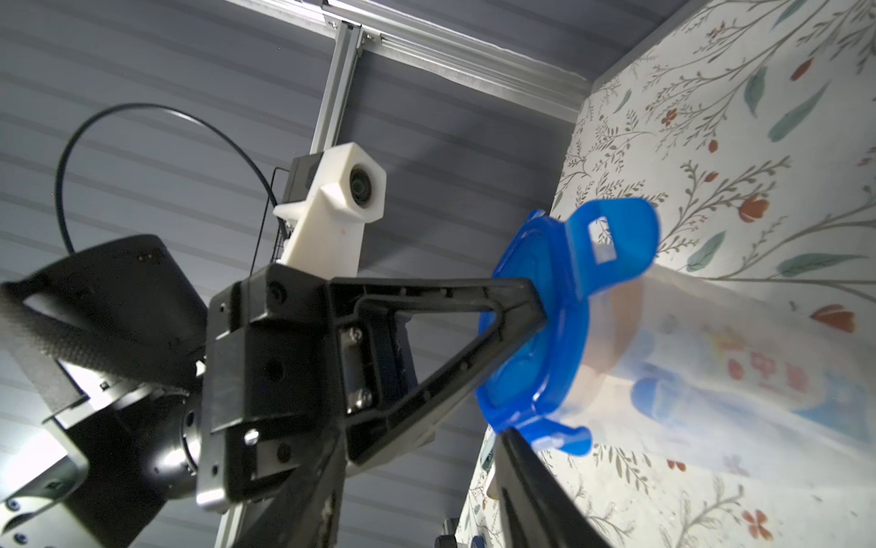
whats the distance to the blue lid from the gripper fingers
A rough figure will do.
4cm

